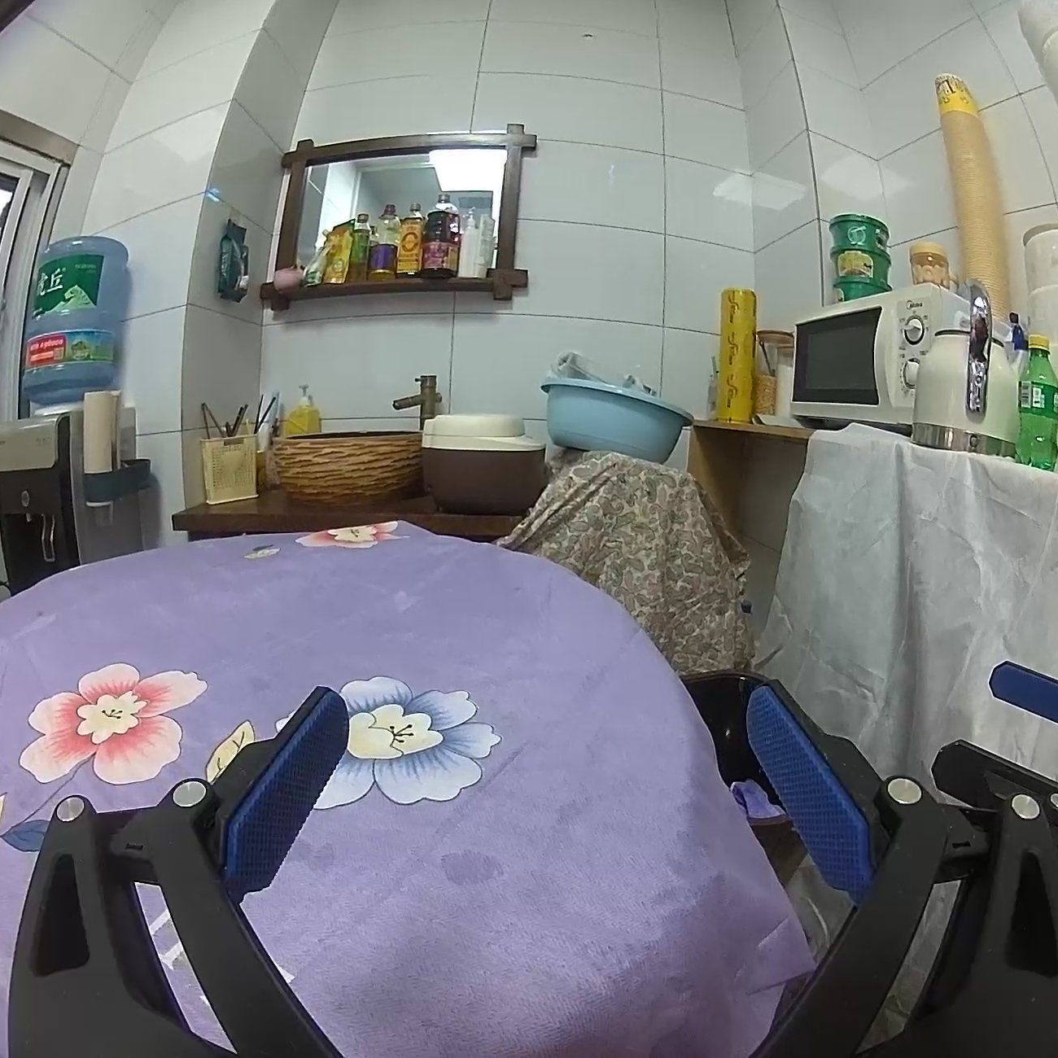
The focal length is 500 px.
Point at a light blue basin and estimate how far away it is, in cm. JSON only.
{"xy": [616, 416], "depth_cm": 98.0}
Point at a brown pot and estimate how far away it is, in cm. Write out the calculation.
Pixel: (486, 465)
Edges: (422, 464), (544, 464)
Size in pixels = 544 - 422 = 122 px
Actual size ≈ 23.2 cm
Distance from the camera = focal length · actual size / size in pixels = 500 · 23.2 / 122 = 95.1 cm
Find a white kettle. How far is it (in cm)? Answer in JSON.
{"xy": [962, 383], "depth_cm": 43.4}
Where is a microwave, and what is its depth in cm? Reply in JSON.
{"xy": [872, 355], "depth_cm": 70.0}
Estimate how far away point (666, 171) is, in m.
1.168
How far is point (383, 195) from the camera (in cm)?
114.0
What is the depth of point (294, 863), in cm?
17.4
